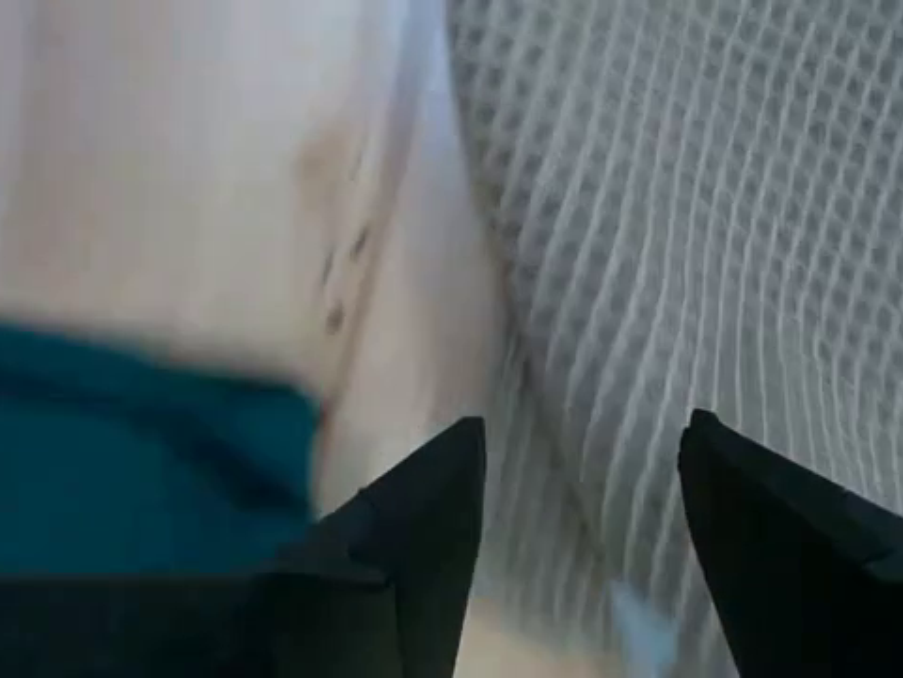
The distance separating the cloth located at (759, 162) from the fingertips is 0.107 m.
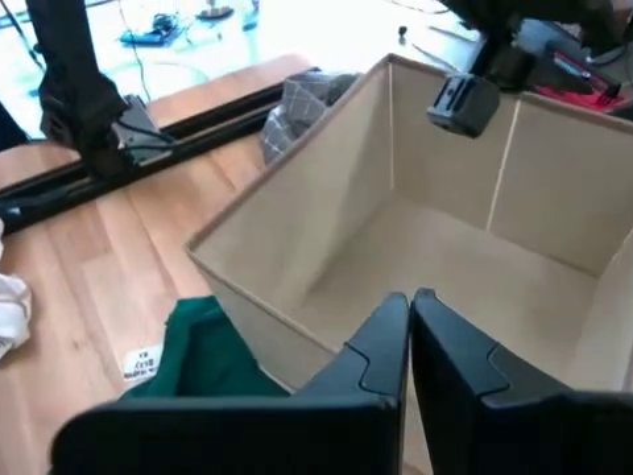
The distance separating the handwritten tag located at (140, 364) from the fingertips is 0.449 m.
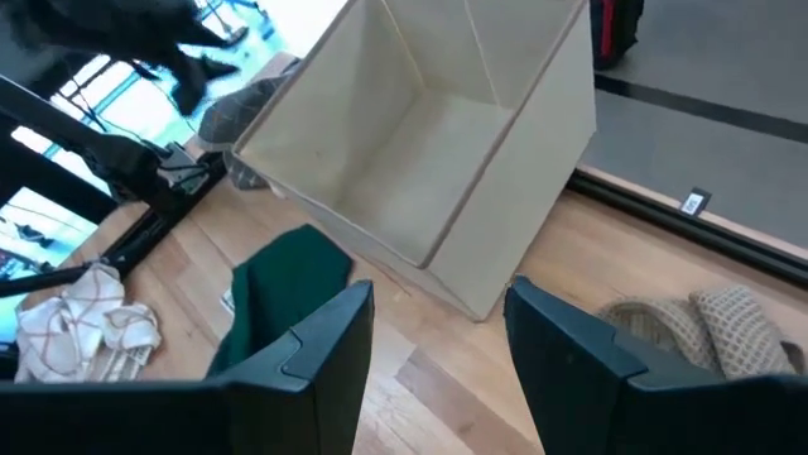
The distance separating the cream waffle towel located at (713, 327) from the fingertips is 0.368 m.
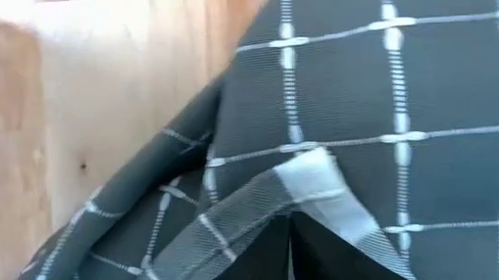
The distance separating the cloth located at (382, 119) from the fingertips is 0.047 m.
